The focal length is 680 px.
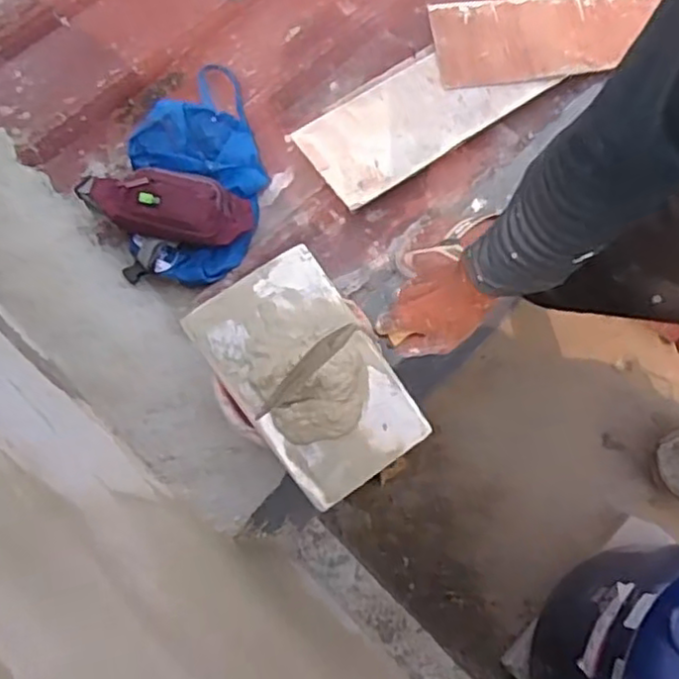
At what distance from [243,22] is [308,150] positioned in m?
0.393

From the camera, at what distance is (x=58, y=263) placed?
1.190 metres

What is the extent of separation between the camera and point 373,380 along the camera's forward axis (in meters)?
0.931

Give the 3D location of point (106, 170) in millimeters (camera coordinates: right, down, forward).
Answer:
(-454, -329, 1327)

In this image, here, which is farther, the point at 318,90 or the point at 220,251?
the point at 318,90

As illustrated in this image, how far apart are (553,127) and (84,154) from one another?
3.007ft

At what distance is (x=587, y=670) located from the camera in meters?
1.333

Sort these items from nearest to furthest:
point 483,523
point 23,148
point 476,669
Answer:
1. point 23,148
2. point 476,669
3. point 483,523

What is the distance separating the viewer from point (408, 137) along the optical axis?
129.4 centimetres

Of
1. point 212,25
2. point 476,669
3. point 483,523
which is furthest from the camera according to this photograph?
point 483,523

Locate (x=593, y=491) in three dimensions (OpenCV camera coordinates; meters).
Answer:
(0.761, 0.455, 2.042)

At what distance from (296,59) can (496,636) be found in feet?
5.095

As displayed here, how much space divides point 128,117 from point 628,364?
1633 mm

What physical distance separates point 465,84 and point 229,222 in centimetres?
54.8

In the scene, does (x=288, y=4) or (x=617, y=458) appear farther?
(x=617, y=458)

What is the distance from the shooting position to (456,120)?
132.3cm

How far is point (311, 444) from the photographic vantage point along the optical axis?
90.0cm

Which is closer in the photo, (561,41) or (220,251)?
(220,251)

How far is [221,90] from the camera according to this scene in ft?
4.507

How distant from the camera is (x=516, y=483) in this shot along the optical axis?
2.067 metres

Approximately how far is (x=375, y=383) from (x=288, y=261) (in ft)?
0.772

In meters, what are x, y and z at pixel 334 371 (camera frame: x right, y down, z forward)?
(-0.007, 0.043, 0.919)

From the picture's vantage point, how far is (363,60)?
142.7 cm
